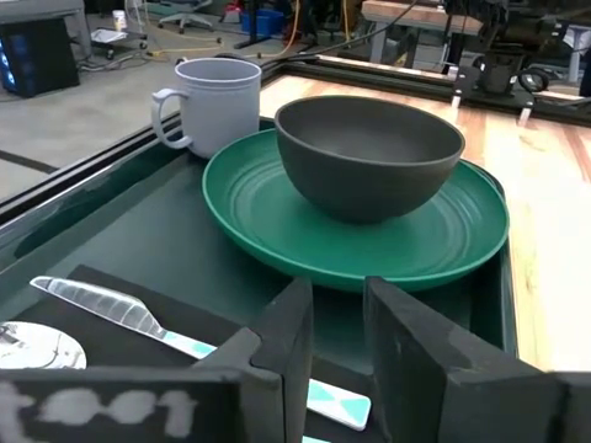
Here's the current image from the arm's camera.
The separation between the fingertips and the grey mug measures 0.337 metres.
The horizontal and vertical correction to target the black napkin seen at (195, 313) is 0.082 metres to the left and 0.086 metres down.
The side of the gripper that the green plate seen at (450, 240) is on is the right.
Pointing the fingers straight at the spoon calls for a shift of 0.162 metres to the left and 0.080 metres down.
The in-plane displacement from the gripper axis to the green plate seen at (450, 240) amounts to 0.109 metres to the right and 0.070 metres down.
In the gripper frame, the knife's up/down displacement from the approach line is 0.079 metres down.
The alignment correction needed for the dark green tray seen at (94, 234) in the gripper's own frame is 0.183 metres to the left and 0.062 metres down.
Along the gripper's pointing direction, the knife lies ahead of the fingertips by 0.122 metres.
